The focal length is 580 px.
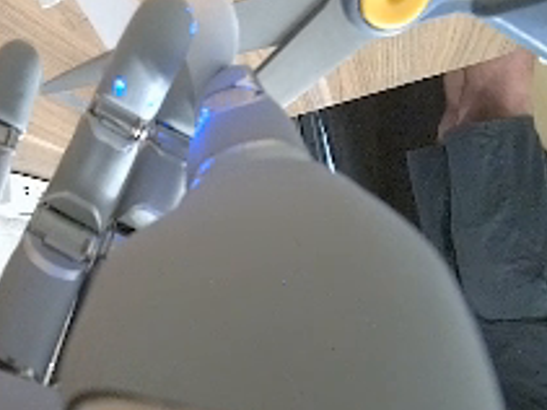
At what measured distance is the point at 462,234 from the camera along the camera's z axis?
1362 mm

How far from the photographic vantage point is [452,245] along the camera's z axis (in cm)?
141.5

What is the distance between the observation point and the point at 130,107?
0.402 feet

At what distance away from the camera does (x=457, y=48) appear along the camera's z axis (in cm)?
77.4

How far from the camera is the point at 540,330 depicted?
1.319 m

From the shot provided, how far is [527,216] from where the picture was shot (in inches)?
52.72

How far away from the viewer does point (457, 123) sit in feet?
4.737

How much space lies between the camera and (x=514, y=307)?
4.359 ft

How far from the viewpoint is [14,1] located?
0.395 m
